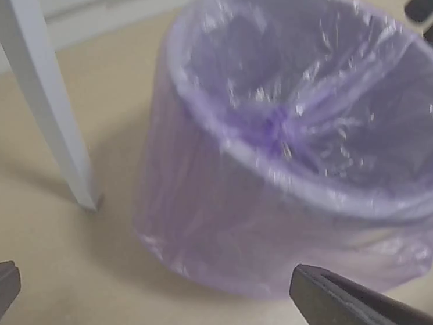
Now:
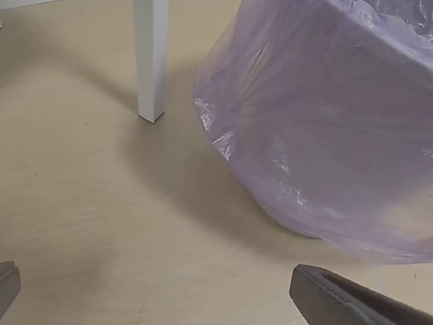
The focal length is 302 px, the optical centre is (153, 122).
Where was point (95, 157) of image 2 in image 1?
[51, 263]
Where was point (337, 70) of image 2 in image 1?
[255, 214]
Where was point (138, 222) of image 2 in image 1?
[113, 317]
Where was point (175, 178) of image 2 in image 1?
[133, 262]
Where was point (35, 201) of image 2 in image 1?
out of view
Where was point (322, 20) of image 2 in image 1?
[231, 171]
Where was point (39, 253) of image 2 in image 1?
out of view
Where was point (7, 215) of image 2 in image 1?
out of view
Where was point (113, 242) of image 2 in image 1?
out of view
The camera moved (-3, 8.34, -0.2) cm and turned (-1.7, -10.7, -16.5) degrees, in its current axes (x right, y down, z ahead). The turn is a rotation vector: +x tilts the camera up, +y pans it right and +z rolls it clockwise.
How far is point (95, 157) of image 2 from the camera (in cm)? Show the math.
Match in image 1: (51, 263)
Lens distortion: too large to triangulate
Depth by eye ≈ 35.3 cm
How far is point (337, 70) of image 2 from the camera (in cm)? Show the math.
Match in image 1: (255, 214)
Lens distortion: too large to triangulate
Depth by eye ≈ 13.4 cm
